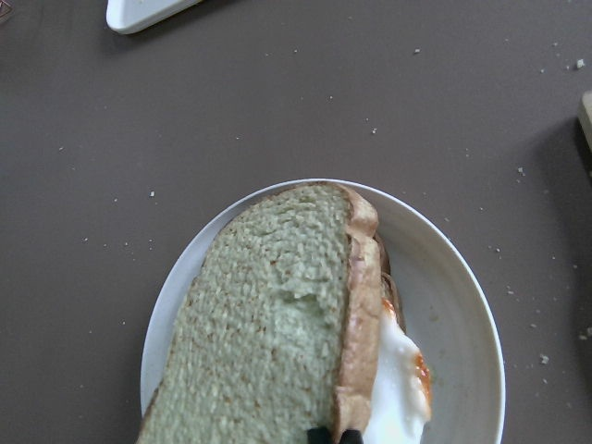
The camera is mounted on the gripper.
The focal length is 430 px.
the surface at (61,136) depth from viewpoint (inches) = 16.4
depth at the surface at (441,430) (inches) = 7.9
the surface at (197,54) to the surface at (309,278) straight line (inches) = 10.9
